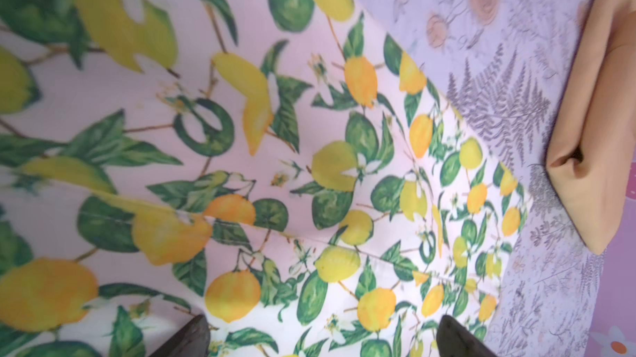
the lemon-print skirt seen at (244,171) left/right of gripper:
Left
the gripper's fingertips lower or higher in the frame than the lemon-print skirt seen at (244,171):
Lower
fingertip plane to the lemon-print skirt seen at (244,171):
1 in
